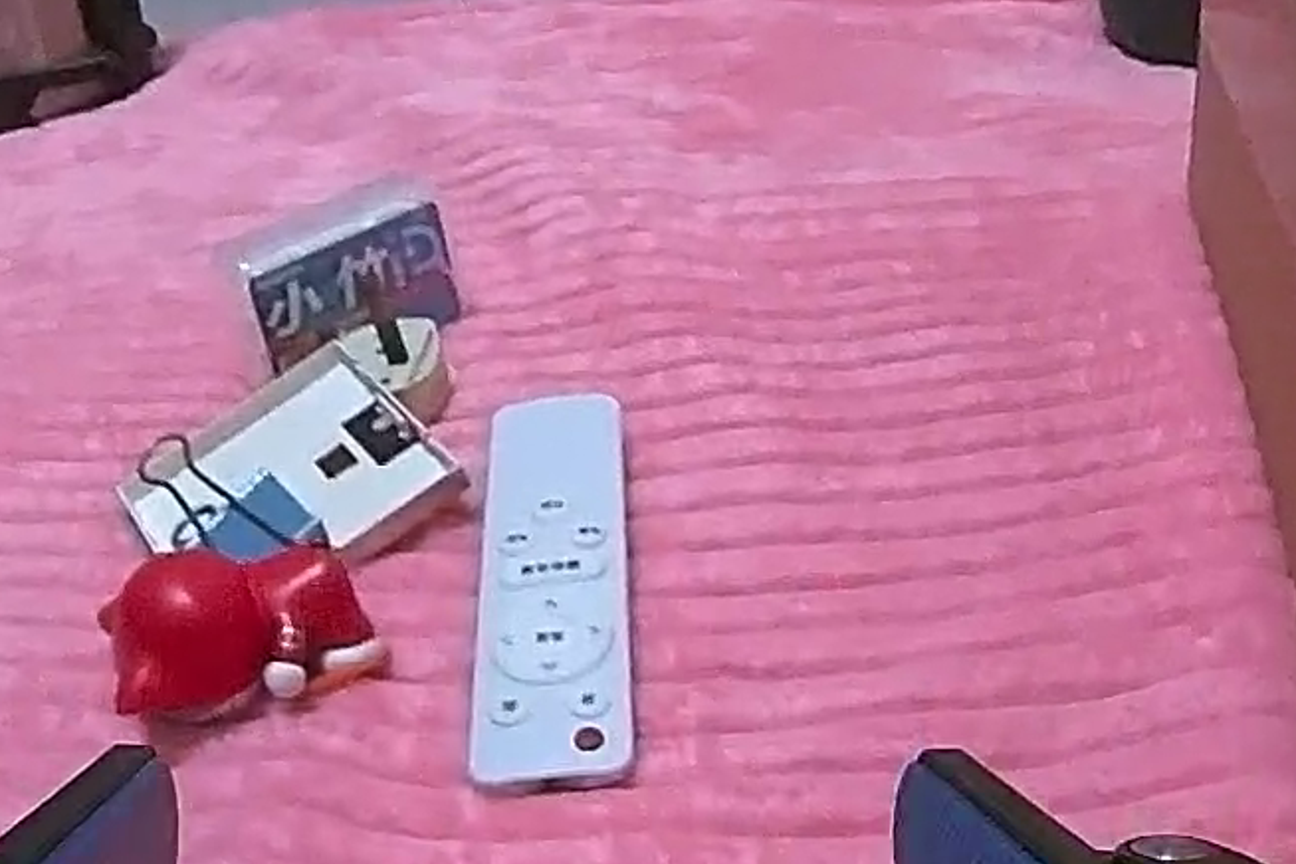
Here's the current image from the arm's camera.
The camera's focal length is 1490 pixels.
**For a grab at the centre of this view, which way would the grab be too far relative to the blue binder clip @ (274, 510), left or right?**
right

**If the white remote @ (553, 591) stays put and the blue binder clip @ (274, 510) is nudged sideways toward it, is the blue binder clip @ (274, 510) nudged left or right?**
right

